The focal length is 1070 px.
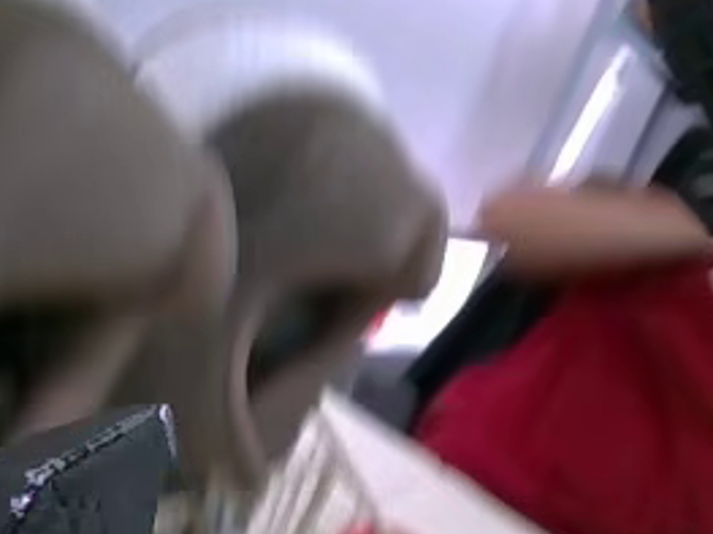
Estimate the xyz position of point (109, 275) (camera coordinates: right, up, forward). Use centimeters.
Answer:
(-4.7, -0.2, 20.9)

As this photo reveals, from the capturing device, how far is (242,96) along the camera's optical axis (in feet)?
0.96

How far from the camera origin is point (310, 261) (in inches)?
10.35

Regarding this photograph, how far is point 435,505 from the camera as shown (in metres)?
0.74

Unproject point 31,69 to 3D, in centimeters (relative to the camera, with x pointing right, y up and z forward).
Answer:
(-6.0, 3.7, 20.9)

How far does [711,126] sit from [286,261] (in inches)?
7.71

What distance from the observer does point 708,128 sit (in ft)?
1.27

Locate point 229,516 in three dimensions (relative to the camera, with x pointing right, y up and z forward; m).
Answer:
(-0.032, -0.064, 0.275)

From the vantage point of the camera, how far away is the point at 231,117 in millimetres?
288

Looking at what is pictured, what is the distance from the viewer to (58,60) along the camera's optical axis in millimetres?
212

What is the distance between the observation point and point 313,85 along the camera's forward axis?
0.30 metres

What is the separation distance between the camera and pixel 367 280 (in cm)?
27.0

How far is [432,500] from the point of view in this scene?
0.75 metres
